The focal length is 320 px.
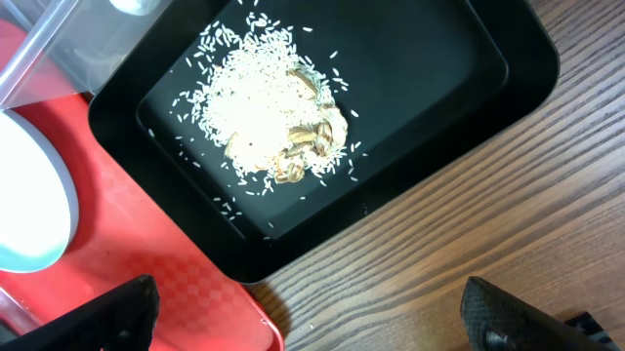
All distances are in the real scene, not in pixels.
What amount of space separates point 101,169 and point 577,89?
0.385 meters

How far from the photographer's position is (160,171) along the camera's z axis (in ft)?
0.871

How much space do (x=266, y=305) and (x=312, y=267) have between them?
7.1 cm

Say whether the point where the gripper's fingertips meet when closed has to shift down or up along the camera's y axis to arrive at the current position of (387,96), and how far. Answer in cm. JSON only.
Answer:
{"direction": "up", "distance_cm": 9.2}

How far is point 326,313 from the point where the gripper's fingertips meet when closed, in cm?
23.9

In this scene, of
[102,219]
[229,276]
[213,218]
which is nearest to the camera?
[229,276]

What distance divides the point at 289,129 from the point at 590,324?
0.295m

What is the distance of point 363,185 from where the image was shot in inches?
10.00

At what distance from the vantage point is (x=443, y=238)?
0.262 meters

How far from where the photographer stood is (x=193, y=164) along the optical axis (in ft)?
0.898

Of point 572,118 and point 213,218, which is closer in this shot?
point 572,118

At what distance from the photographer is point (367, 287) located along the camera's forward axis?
0.292m

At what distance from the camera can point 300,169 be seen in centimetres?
25.4

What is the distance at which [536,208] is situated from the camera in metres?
0.240

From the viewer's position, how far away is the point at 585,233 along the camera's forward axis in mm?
241

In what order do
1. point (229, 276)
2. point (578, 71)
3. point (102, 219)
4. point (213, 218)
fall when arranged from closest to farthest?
point (578, 71), point (229, 276), point (213, 218), point (102, 219)

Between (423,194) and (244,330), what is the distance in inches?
9.16

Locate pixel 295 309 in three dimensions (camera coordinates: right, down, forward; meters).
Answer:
(-0.014, 0.135, 0.316)

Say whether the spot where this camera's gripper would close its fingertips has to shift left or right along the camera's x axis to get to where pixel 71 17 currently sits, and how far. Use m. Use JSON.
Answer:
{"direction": "left", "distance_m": 0.114}

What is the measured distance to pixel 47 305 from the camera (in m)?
0.373

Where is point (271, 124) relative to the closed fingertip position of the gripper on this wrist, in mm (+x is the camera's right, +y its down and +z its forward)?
(-28, -74, 148)

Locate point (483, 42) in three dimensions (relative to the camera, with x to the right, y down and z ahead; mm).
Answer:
(115, -88, 207)

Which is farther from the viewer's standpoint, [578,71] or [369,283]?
[369,283]

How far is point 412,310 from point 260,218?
0.164 meters

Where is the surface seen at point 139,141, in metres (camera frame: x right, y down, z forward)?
(-0.142, -0.028, 0.263)

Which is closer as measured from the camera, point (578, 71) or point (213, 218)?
point (578, 71)

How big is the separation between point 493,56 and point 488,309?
0.618 feet
